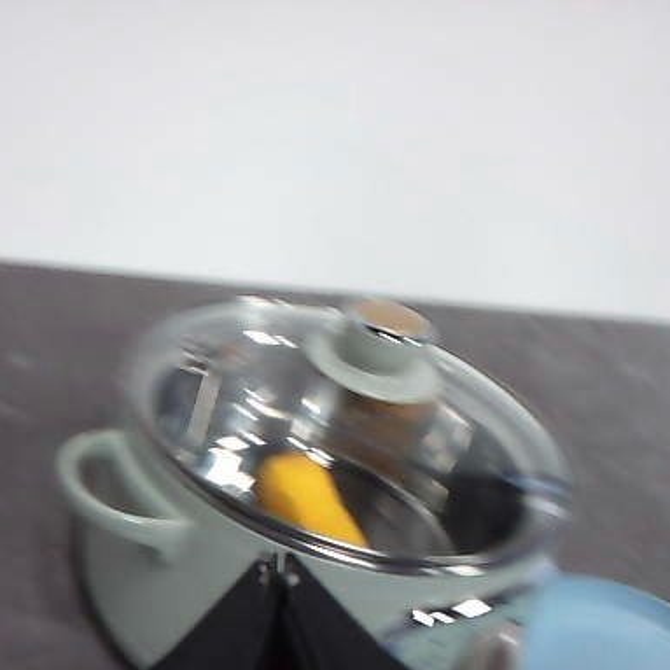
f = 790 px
To bring the tool in line with the corn at (308, 494), nudge it right.
The corn at (308, 494) lies ahead of the gripper tips, along the gripper axis, by 0.266 m.
